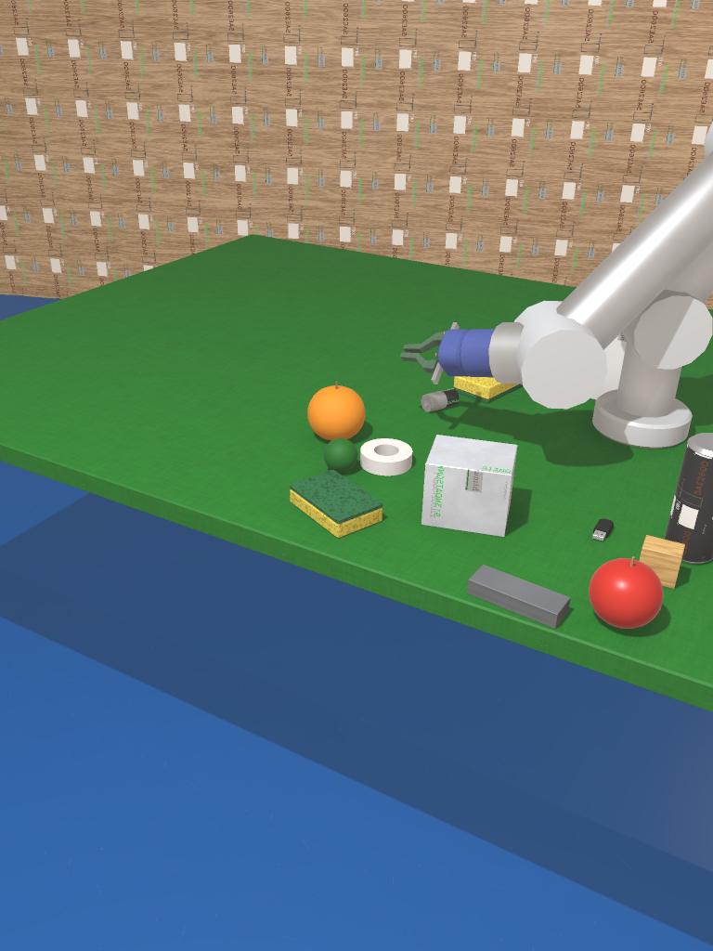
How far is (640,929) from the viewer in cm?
128.1

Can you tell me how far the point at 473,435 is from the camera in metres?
1.169

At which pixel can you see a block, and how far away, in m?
(663, 558), 0.858 m

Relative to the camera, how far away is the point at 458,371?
1088mm

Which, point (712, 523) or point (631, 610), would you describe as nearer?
point (631, 610)

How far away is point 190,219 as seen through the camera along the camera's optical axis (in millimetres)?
3589

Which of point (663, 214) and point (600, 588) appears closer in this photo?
point (600, 588)

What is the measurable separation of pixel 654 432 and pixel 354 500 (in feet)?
1.441

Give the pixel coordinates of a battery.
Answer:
(439, 399)

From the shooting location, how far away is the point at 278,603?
195.5cm

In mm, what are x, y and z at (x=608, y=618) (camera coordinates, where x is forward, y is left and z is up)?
(793, -235, -133)

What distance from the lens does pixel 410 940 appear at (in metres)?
1.259

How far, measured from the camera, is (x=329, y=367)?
1.375 meters

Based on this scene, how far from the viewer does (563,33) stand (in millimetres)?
3028

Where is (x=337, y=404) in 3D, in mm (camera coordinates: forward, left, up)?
(1101, 25, 92)

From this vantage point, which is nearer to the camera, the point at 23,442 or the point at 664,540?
the point at 664,540

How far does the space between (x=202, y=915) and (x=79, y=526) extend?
118.2cm

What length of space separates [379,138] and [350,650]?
2.247 metres

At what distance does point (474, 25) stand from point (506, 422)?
242.3cm
